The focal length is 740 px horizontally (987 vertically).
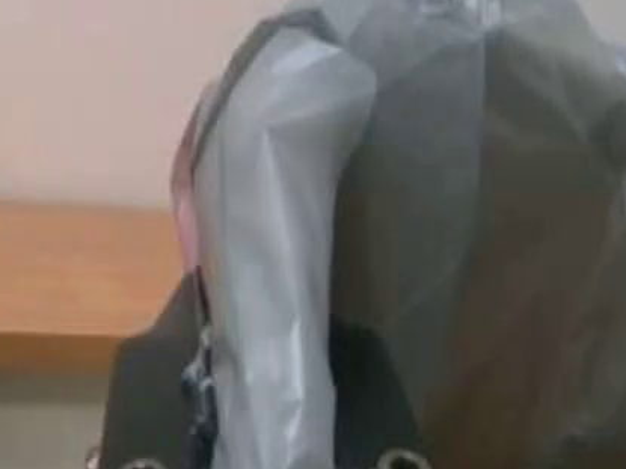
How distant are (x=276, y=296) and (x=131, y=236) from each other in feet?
1.447

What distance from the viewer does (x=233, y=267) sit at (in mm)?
114

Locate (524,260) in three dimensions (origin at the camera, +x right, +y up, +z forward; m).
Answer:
(0.044, -0.004, 0.163)

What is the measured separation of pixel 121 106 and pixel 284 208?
1.892ft

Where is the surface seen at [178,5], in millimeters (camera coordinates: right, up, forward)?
(-123, 158, 667)

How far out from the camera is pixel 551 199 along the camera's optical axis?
0.156m

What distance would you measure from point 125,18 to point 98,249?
234 mm

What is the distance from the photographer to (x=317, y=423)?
4.08 inches

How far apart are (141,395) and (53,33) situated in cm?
57.0

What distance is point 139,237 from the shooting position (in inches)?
21.07

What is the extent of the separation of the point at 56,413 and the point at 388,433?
0.903 ft

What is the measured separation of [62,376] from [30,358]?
26 millimetres

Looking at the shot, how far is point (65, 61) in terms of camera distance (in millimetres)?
635

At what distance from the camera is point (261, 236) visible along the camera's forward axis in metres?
0.114

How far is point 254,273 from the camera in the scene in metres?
0.112

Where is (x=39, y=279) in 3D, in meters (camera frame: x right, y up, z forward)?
(-0.153, -0.019, 0.393)

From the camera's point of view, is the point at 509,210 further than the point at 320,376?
Yes

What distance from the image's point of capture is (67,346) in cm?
32.7

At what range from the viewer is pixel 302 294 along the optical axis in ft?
0.363
